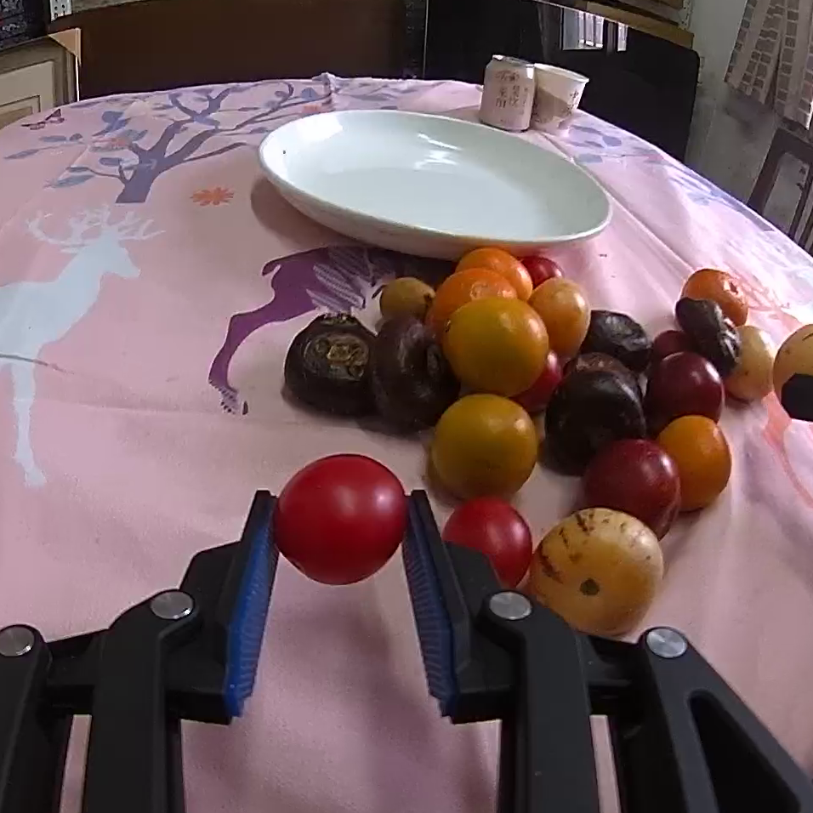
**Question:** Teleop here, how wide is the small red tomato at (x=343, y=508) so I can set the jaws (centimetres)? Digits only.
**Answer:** 2.7

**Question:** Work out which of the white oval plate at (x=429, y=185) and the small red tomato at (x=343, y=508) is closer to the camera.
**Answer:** small red tomato

